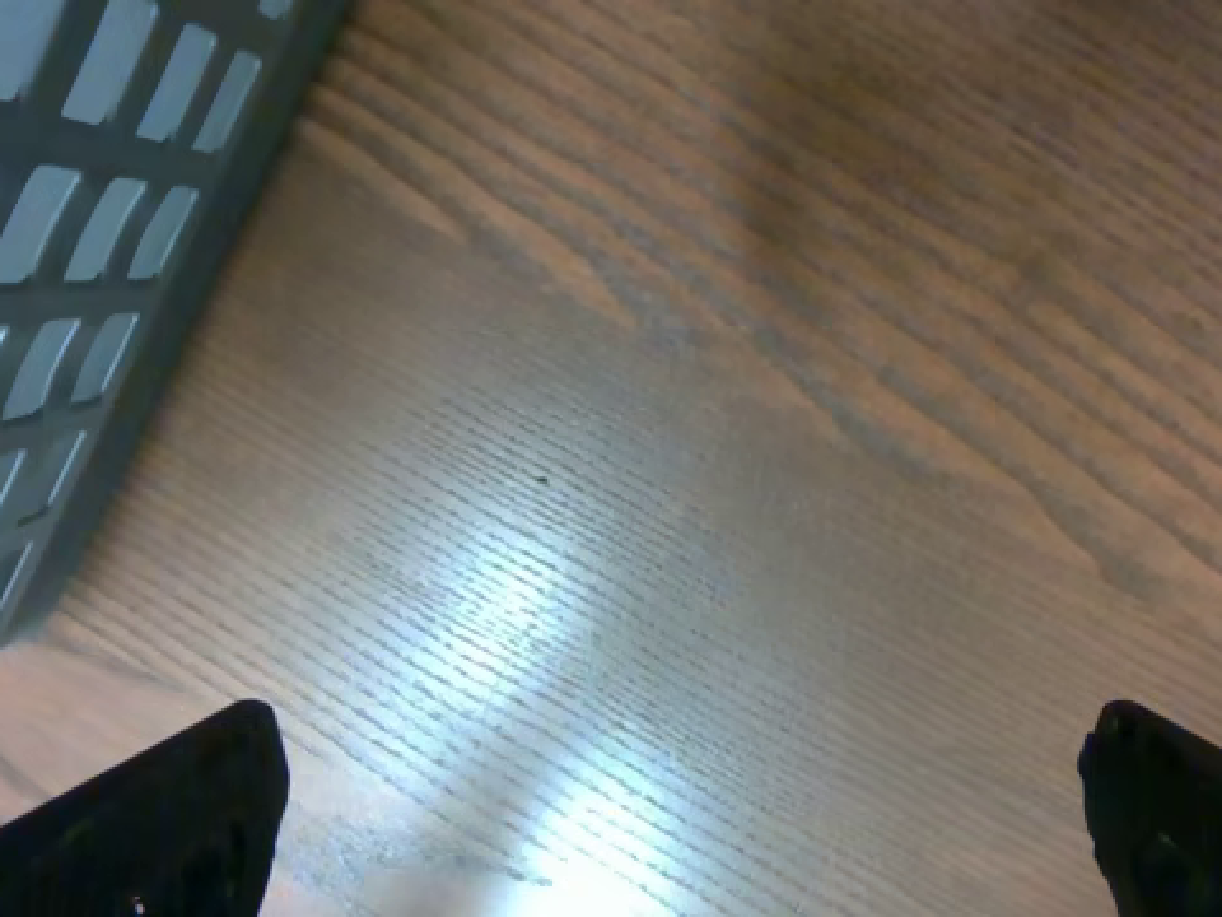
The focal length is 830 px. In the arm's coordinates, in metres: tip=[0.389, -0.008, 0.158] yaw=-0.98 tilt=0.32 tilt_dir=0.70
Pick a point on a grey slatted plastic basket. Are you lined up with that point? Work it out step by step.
Grey slatted plastic basket: at (72, 123)
Going straight down, the gripper lands at: (691, 495)
Error right in the image ≈ -0.115 m
Error up in the image ≈ 0.088 m
Image right, in the arm's axes = (cos(yaw), sin(yaw)) = (cos(-0.98), sin(-0.98)) = (0.557, -0.830)
Image up, in the arm's axes = (-sin(yaw), cos(yaw)) = (0.830, 0.557)
Move = error right × image right + error up × image up = -0.115 × (0.557, -0.830) + 0.088 × (0.830, 0.557) = (0.009, 0.144) m
New position = tip + move = (0.389, -0.008) + (0.009, 0.144) = (0.398, 0.136) m
Distance to move = √(0.009² + 0.144²) = 0.144 m
Lined up (within 0.02 m)? 0.144 ≥ 0.02, so no
